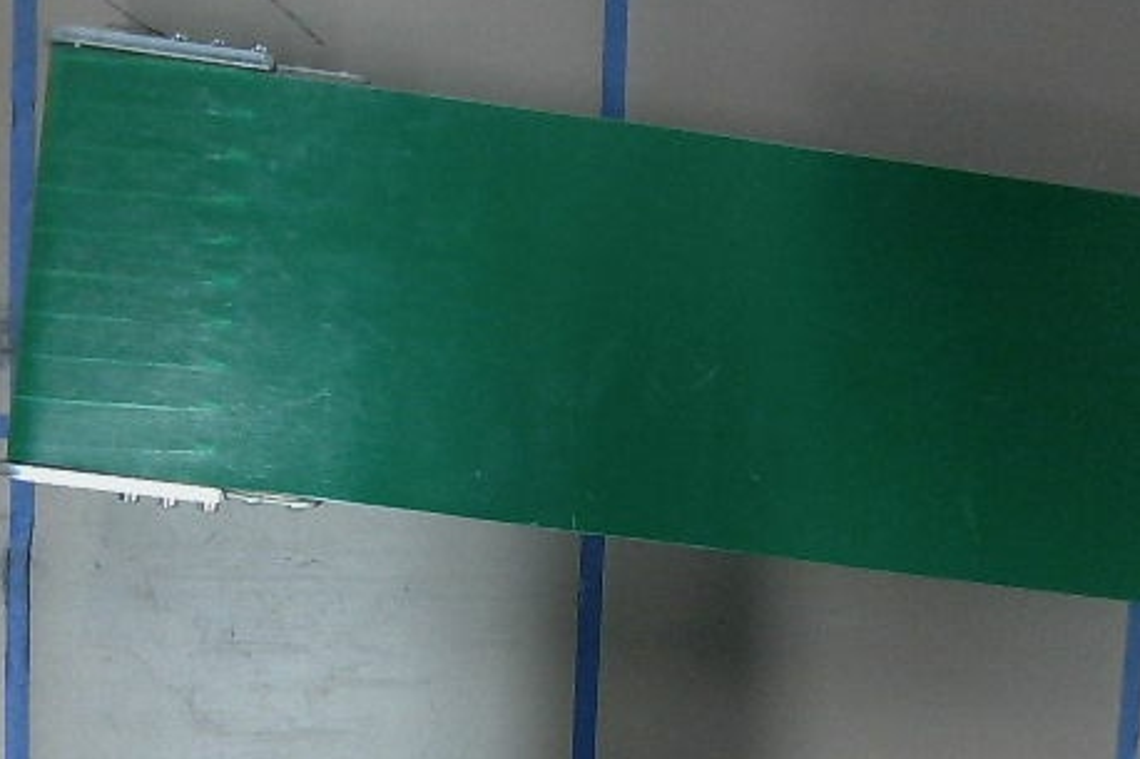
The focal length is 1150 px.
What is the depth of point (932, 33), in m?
0.48
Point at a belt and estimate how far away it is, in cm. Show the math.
Location: (658, 319)
Opposite edges: (653, 538), (704, 136)
Apparent span = sqrt((704 - 653)^2 + (538 - 136)^2) = 405 px
Real span ≈ 14.9 cm
Depth = focal length * real span / apparent span = 1150 * 14.9 / 405 = 42.3 cm
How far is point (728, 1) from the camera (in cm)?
48.1
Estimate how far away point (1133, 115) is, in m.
0.49
